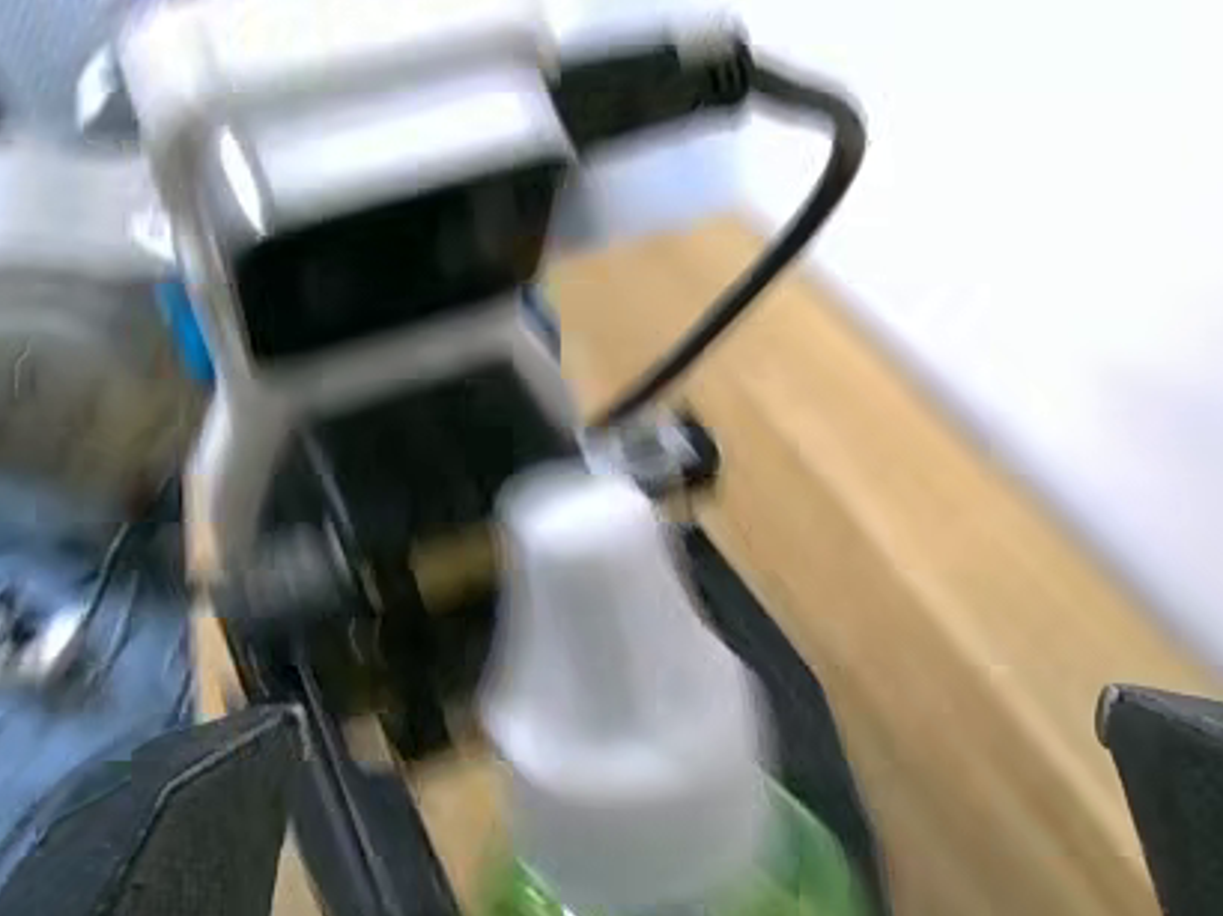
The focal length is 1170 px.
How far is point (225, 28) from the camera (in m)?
0.115
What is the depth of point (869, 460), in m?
0.432
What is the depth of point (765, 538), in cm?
40.9
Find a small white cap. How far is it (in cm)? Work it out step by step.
Pixel: (624, 723)
Edges: (483, 722), (738, 661)
Apparent span = sqrt((738 - 483)**2 + (722 - 661)**2) = 262 px
Real span ~ 2.6 cm
Depth = focal length * real span / apparent span = 1170 * 2.6 / 262 = 11.6 cm
